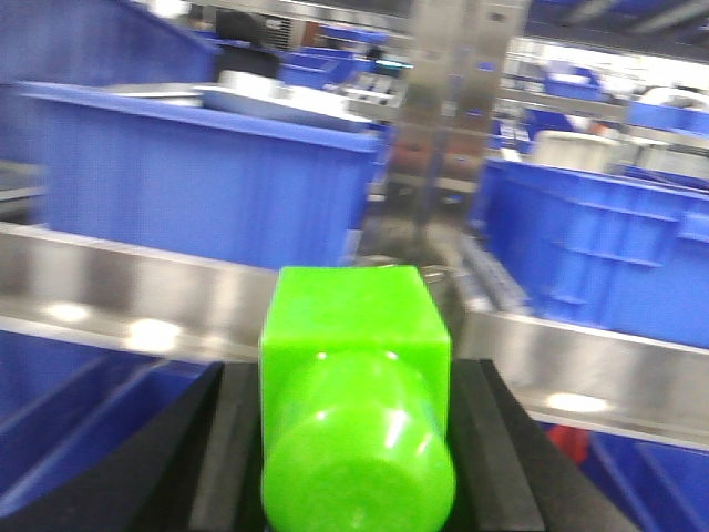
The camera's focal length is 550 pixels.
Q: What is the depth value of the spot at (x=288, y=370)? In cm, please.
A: 9.3 centimetres.
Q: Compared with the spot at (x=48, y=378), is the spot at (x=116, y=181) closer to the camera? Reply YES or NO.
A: YES.
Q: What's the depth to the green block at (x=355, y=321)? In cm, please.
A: 9.8 centimetres.
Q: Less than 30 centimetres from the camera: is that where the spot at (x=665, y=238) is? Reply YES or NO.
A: NO.
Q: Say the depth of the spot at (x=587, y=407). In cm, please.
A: 54.2 centimetres.
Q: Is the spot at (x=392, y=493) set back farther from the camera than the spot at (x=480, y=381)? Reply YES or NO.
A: NO.
